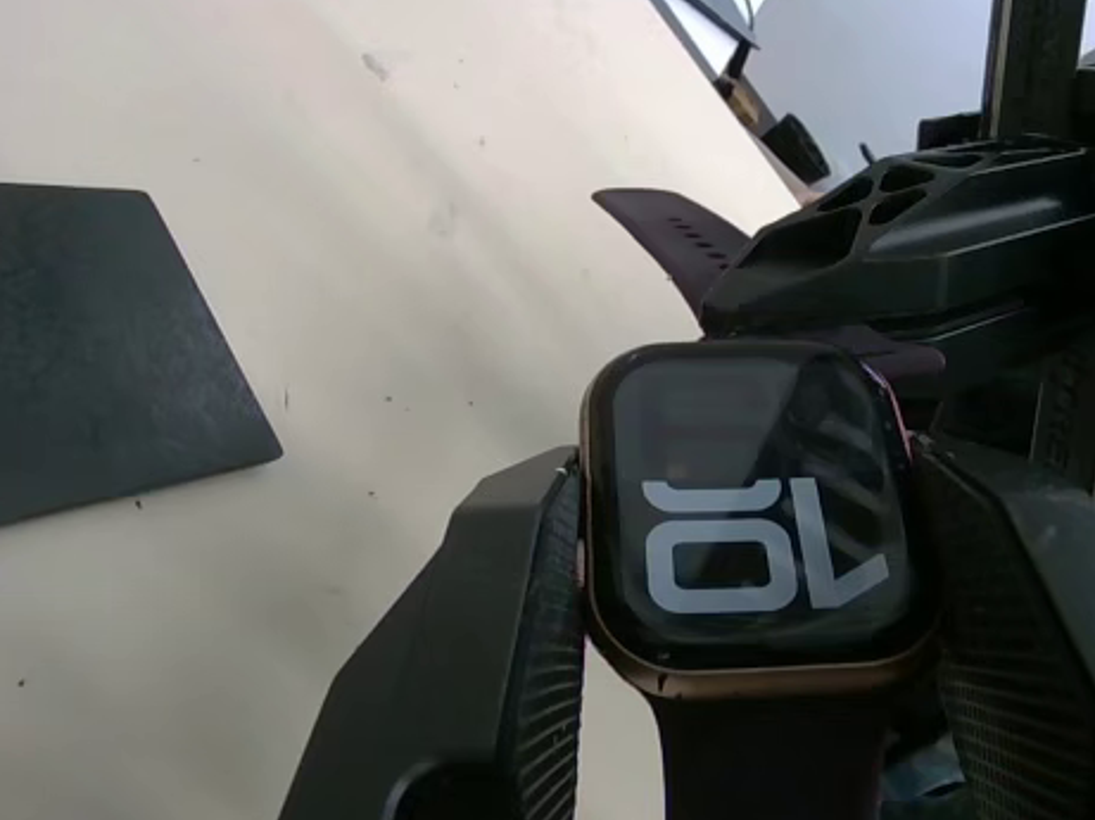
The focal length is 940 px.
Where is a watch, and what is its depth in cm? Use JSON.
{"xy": [758, 590], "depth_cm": 8.6}
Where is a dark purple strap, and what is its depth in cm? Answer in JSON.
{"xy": [768, 776], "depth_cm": 8.7}
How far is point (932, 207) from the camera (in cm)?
11.0
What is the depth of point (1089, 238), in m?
0.126
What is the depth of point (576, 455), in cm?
10.2
